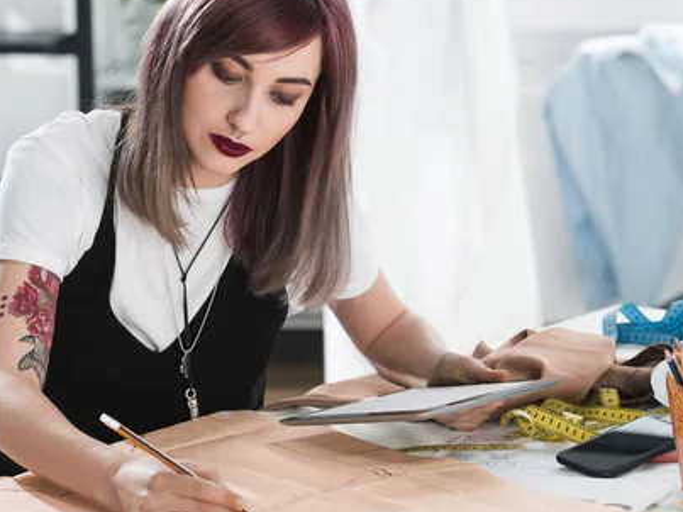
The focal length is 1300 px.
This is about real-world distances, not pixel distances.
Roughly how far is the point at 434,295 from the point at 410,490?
210 cm

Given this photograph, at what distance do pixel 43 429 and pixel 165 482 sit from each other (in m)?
0.23

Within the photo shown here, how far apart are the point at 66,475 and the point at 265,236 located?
0.58 m

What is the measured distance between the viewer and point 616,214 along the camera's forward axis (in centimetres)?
380

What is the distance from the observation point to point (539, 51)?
409 cm

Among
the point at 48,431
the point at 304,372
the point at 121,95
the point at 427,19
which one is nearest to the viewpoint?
the point at 48,431

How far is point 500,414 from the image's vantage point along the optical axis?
59.3 inches

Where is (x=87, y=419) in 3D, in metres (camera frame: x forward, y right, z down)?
(1.69, -0.33, 0.21)

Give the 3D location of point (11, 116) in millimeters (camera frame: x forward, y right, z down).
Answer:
(3917, -997, -422)

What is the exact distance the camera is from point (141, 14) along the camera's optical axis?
13.6ft

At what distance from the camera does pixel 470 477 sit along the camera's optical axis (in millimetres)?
1284

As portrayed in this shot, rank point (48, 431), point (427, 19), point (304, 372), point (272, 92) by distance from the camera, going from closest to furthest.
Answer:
point (48, 431), point (272, 92), point (427, 19), point (304, 372)

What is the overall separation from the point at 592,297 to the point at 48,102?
1740 millimetres

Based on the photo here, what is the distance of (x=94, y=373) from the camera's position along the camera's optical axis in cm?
167

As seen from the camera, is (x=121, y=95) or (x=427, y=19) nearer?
(x=121, y=95)

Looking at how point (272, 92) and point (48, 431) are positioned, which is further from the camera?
point (272, 92)

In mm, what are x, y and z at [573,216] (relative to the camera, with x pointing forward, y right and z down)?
(3840, 684, -117)

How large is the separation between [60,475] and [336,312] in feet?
2.40

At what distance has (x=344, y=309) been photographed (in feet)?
6.19

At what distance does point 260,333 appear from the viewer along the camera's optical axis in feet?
5.83

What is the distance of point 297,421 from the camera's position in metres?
1.38

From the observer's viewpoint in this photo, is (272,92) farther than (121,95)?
No

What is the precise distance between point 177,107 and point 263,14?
0.16m
